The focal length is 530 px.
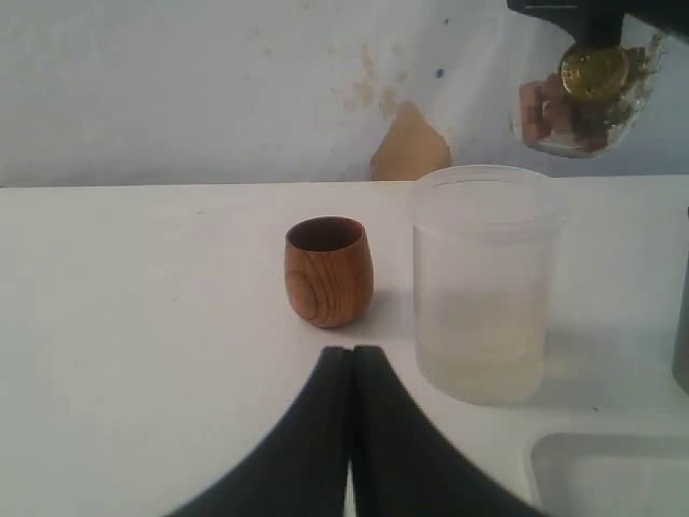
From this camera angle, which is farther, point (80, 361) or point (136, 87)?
point (136, 87)

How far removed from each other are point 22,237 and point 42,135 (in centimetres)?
18.8

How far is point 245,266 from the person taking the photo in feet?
1.762

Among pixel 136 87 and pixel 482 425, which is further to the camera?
pixel 136 87

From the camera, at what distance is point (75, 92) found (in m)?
0.697

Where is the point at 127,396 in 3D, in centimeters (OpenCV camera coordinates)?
(-15.9, 12.0, 39.4)

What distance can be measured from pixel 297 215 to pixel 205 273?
0.146 m

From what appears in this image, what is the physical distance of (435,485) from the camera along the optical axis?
6.6 cm

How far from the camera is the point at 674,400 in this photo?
357 mm

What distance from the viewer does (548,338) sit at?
41.8 centimetres

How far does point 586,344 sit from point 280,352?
0.237 metres

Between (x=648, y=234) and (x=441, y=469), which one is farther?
(x=648, y=234)

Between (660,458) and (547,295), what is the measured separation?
11.5cm

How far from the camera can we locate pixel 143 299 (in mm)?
495

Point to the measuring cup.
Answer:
[581, 109]

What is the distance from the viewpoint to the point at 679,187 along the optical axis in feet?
2.073

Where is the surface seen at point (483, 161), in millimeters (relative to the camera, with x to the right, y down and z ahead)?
(190, -99, 714)

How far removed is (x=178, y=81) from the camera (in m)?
0.679

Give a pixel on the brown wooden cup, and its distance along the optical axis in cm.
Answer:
(329, 269), 40.4 cm
